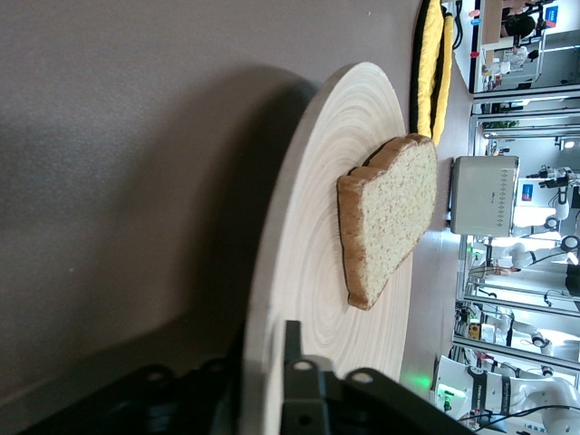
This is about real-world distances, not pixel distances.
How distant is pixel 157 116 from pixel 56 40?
1.57 inches

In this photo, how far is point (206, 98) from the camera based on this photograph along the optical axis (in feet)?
0.53

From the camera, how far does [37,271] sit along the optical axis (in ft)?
0.34

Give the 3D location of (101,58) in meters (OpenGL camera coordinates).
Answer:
(-0.064, 0.055, -0.118)

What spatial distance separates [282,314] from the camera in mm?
174

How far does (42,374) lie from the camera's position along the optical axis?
0.355 feet

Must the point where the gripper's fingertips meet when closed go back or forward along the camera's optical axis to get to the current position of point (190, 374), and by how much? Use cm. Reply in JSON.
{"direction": "back", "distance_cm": 4.8}

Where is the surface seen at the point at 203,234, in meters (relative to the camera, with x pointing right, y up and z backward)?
(-0.042, -0.006, -0.165)

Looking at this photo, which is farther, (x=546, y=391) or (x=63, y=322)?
(x=546, y=391)

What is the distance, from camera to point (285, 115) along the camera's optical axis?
0.22m

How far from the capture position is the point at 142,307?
13.8 cm

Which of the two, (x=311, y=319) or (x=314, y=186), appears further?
(x=311, y=319)

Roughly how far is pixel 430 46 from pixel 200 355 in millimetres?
561

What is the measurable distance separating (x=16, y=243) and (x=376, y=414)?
0.375 ft

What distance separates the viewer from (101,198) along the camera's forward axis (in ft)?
0.40

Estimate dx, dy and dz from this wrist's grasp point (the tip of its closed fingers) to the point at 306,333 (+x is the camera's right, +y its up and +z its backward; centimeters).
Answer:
(1.9, -0.8, -5.6)

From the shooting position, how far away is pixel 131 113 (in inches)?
5.07

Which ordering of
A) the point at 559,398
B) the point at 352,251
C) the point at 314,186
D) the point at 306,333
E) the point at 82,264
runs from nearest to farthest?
the point at 82,264 → the point at 314,186 → the point at 306,333 → the point at 352,251 → the point at 559,398

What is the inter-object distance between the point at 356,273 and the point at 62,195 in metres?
0.20

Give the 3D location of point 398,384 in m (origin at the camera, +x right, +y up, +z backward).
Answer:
(0.033, -0.051, -0.108)

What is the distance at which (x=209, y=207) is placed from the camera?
6.61 inches

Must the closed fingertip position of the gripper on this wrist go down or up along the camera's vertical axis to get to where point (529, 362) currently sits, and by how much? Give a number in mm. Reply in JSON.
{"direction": "down", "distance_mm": 604}

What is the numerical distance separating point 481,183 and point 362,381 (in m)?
1.09

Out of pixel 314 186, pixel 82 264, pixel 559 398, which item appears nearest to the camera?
pixel 82 264

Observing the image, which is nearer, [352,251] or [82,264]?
[82,264]

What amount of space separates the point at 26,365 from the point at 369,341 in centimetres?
27.1

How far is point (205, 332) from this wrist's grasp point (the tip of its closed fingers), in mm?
34
